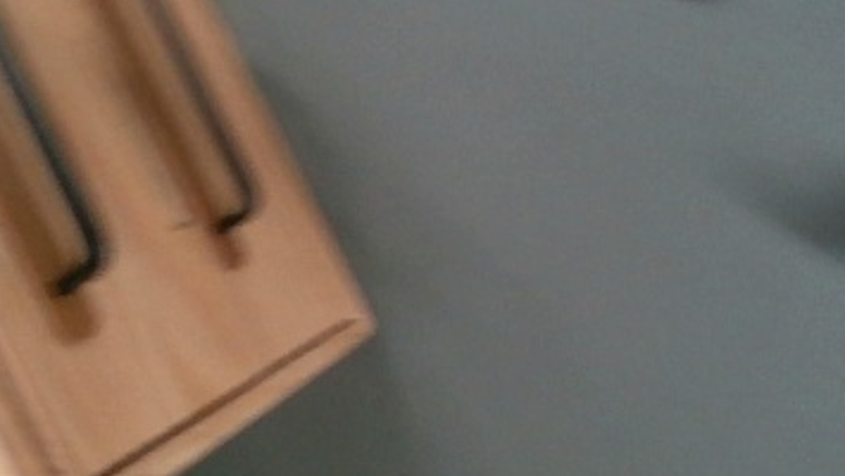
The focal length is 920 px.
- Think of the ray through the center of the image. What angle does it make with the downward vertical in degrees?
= 21
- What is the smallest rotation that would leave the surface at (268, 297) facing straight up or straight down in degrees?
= 88
